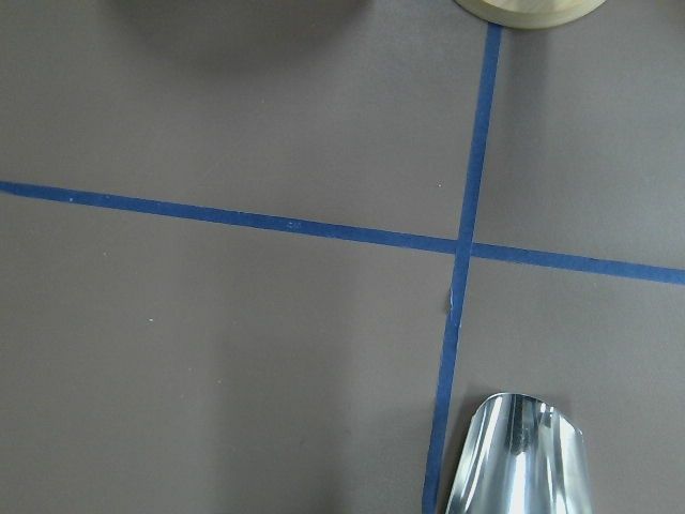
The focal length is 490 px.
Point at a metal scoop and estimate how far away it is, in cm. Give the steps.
Location: (519, 455)
Endpoints: (460, 453), (584, 453)
Size in the image = 584 − 460 = 124 px
True size ≈ 8.2 cm
Depth = focal length × true size ÷ size in the image = 490 × 8.2 ÷ 124 = 32.4 cm
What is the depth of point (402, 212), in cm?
34.7
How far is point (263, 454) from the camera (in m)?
0.35
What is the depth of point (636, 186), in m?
0.34
